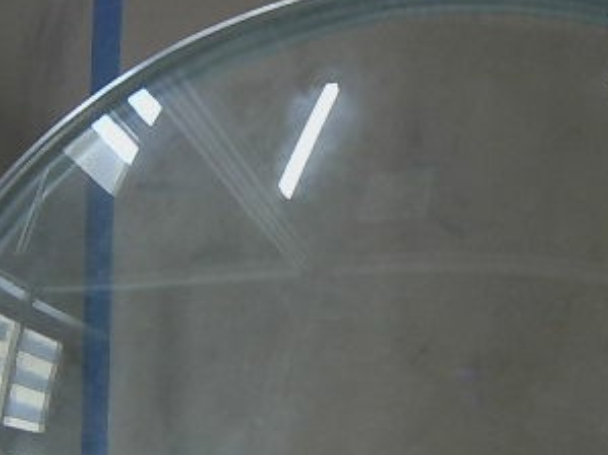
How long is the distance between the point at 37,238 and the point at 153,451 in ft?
0.424

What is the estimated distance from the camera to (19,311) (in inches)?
8.43

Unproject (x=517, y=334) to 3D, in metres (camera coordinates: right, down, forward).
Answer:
(0.073, 0.037, 0.317)

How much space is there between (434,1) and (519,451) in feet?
0.627

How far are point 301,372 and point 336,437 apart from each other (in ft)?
0.093

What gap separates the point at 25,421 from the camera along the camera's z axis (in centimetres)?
23.0

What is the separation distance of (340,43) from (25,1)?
0.179m

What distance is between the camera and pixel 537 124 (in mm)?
284

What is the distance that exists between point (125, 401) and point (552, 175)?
15.2 cm

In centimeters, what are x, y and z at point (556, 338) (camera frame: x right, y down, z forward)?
(8.8, 3.8, 31.9)

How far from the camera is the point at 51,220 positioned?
20.8 centimetres

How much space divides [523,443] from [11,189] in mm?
206

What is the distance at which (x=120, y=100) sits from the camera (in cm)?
20.1

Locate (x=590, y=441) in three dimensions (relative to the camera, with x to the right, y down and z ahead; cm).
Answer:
(10.4, 7.8, 33.0)

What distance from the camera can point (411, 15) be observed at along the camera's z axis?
0.640ft

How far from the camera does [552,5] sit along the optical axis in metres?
0.188

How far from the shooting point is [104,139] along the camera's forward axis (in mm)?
204

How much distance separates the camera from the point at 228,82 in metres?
0.206
